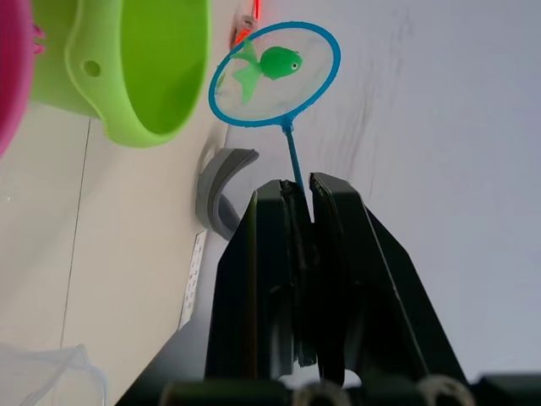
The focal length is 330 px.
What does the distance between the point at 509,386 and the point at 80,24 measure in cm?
16.3

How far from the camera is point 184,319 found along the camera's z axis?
716mm

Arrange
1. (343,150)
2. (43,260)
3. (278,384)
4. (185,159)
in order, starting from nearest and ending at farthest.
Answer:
(278,384) < (43,260) < (185,159) < (343,150)

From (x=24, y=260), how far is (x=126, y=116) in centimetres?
17.1

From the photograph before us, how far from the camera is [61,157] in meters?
0.254

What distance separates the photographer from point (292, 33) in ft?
0.597

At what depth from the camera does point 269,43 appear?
0.594 ft

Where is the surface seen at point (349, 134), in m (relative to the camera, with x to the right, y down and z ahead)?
(0.158, -0.132, 0.667)

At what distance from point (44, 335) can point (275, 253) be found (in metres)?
0.324

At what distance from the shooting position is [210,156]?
0.571 meters

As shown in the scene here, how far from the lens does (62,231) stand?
279 millimetres

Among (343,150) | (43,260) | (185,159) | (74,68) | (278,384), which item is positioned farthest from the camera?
(343,150)

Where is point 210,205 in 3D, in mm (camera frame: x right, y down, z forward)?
(-98, 7, 544)

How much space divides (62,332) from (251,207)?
335 mm

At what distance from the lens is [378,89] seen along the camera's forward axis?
650 millimetres

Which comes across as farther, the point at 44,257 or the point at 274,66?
the point at 44,257

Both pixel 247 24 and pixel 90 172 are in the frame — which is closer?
pixel 90 172

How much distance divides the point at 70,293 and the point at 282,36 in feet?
0.969

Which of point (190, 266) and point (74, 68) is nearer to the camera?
point (74, 68)

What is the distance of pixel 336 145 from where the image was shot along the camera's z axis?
2.202 ft

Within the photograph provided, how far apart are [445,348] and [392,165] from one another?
63.6cm

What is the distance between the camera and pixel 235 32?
1.795ft

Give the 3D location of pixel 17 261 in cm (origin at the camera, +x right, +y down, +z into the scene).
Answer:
(-18.9, 4.5, 24.3)
